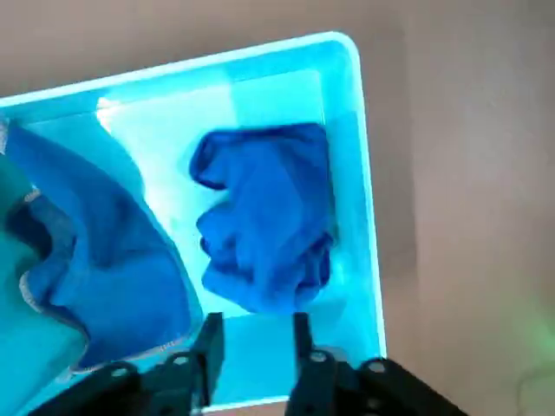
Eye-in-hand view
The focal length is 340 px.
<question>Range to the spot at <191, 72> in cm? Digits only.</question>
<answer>18.7</answer>
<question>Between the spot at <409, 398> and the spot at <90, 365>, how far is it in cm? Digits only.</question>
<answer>32.4</answer>
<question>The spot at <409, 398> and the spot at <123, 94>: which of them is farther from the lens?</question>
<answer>spot at <123, 94></answer>
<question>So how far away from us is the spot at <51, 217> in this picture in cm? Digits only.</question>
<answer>28.9</answer>
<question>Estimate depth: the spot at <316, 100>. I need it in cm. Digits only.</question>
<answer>27.1</answer>
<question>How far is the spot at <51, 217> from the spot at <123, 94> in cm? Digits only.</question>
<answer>14.2</answer>
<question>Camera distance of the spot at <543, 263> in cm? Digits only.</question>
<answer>33.5</answer>
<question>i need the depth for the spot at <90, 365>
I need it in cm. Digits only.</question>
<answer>31.2</answer>
